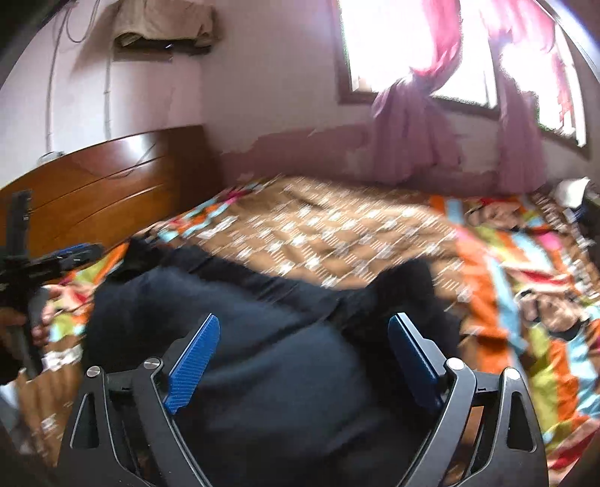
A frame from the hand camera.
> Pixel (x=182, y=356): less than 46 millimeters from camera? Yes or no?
No
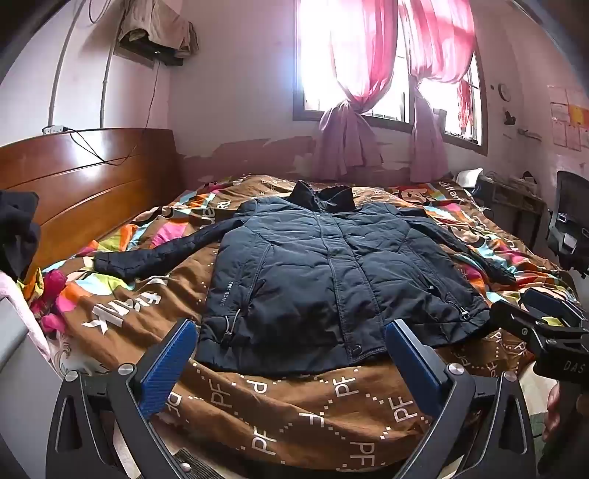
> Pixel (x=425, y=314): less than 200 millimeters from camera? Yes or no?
No
